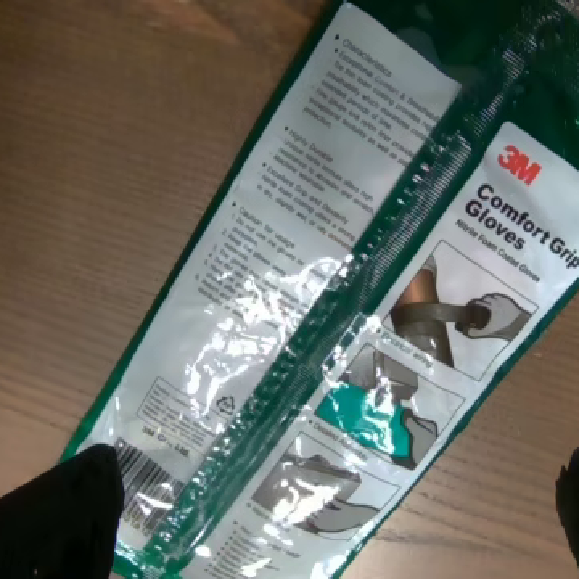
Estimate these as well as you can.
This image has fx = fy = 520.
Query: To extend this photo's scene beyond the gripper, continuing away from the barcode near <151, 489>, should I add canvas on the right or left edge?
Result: Right.
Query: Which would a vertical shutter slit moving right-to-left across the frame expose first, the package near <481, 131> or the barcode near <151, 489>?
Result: The package.
